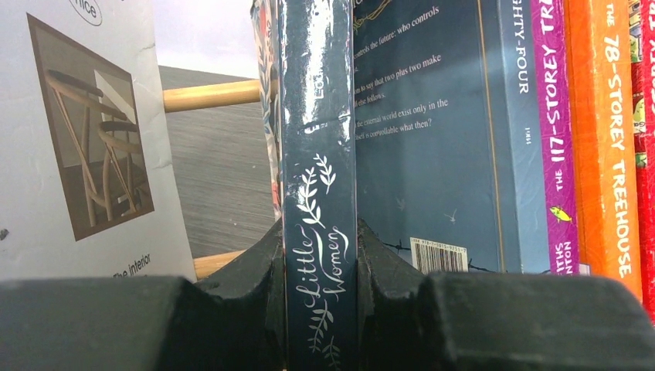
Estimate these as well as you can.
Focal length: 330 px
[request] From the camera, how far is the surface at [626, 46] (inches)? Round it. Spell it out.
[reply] Five inches
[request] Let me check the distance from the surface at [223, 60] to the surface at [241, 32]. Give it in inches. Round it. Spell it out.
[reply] Two inches
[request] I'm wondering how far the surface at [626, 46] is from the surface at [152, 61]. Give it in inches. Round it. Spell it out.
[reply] Nine inches
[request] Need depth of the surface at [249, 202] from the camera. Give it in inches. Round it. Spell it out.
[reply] Thirteen inches
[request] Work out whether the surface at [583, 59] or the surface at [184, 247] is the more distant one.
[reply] The surface at [184, 247]
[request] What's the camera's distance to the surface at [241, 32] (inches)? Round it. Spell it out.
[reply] Seventeen inches
